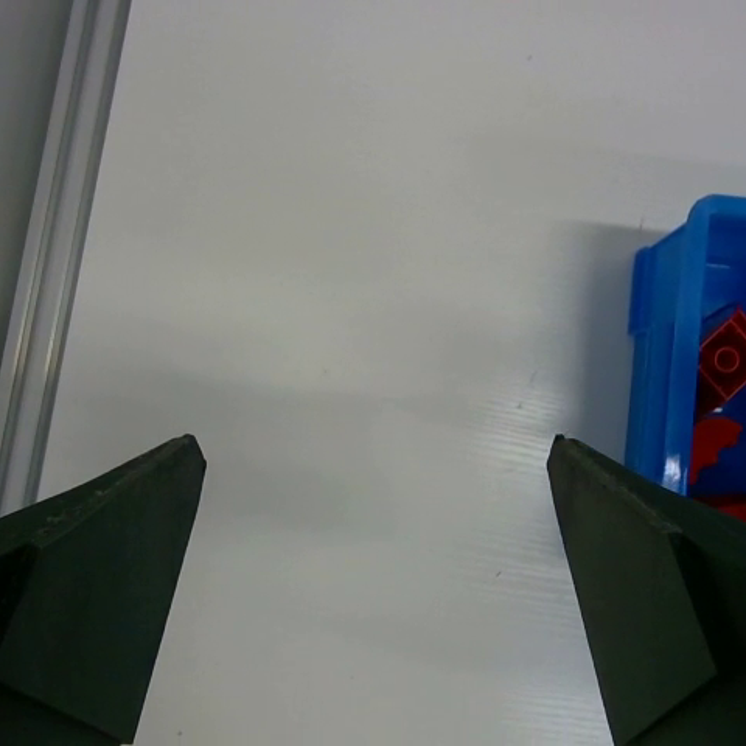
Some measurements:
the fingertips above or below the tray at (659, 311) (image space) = below
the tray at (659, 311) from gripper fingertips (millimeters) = 224
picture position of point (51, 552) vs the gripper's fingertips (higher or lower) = lower
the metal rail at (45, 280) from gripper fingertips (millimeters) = 320
